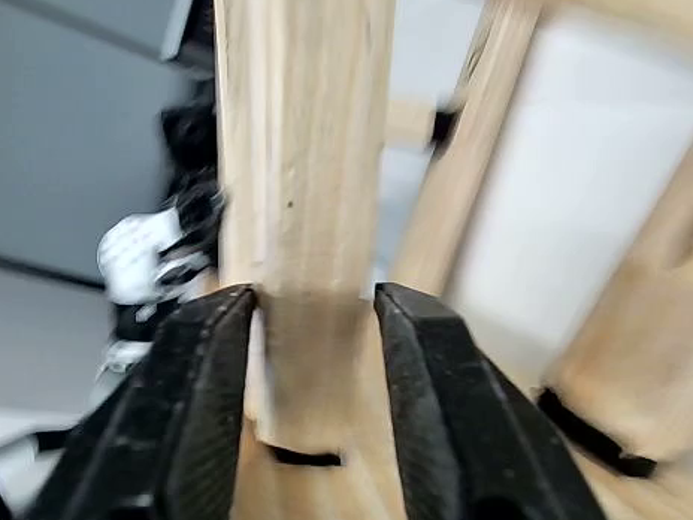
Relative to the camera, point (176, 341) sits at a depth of 7.1 cm.
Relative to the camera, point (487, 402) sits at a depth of 6.2 cm.
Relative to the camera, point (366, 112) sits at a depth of 8.7 cm.
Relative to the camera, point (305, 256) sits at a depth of 9.3 cm.
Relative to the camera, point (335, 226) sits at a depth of 9.2 cm.
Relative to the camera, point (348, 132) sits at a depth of 8.7 cm.
